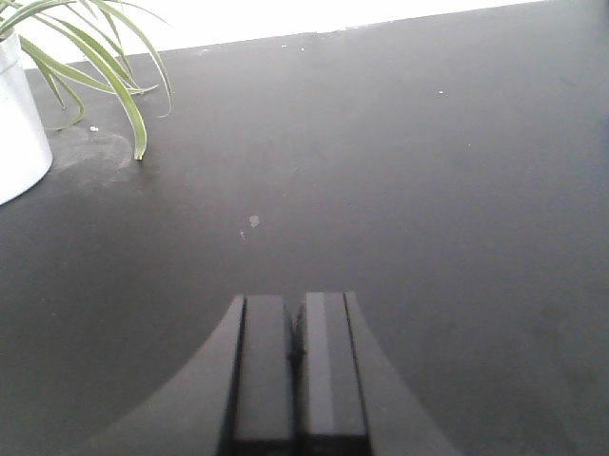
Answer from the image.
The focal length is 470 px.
Query: Which is further into the scene, pixel (284, 210) or pixel (582, 21)?
A. pixel (582, 21)
B. pixel (284, 210)
Result: A. pixel (582, 21)
Query: How far does the camera sit from pixel (42, 57)?
A. 29.5 cm
B. 56.1 cm
Result: B. 56.1 cm
Query: Report the point-to-point distance between pixel (328, 86) and pixel (582, 21).
A. 370.2 cm
B. 36.2 cm
C. 170.6 cm
D. 78.6 cm
Result: B. 36.2 cm
Query: Okay, pixel (320, 370) versus pixel (110, 143): which one's closer to the camera?
A. pixel (110, 143)
B. pixel (320, 370)
Result: B. pixel (320, 370)
Query: How do pixel (497, 355) and pixel (328, 86) compare, which is closer to the camera?
A. pixel (497, 355)
B. pixel (328, 86)
Result: A. pixel (497, 355)
Query: what's the real distance pixel (110, 143) to pixel (497, 355)
A. 83.6 cm
B. 43.8 cm
C. 159.5 cm
D. 23.0 cm
Result: B. 43.8 cm
